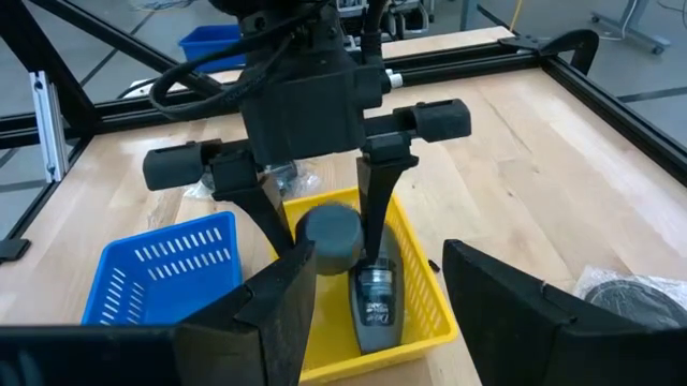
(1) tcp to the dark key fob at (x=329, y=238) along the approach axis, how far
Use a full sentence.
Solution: The remaining forward travel before the fingers are even with the dark key fob at (x=329, y=238) is 0.081 m.
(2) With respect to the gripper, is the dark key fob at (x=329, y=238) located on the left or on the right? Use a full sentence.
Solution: To grasp the dark key fob at (x=329, y=238), the jaws have to slide left.
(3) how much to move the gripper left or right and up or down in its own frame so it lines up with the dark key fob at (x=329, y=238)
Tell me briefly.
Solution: You'd move 0.020 m to the left and 0.036 m down.
